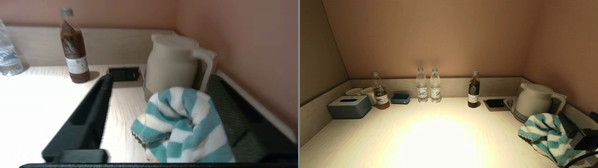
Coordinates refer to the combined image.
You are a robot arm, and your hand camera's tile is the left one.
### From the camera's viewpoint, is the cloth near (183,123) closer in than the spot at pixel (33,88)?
yes

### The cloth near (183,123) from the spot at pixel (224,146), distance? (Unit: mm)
83mm

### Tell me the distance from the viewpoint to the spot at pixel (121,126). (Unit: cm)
Roughly 37.5cm.

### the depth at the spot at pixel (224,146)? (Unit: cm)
The spot at pixel (224,146) sits about 26.3cm away.

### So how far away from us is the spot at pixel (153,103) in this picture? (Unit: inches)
About 13.4in from the camera.

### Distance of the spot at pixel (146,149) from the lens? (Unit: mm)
Approximately 318mm.

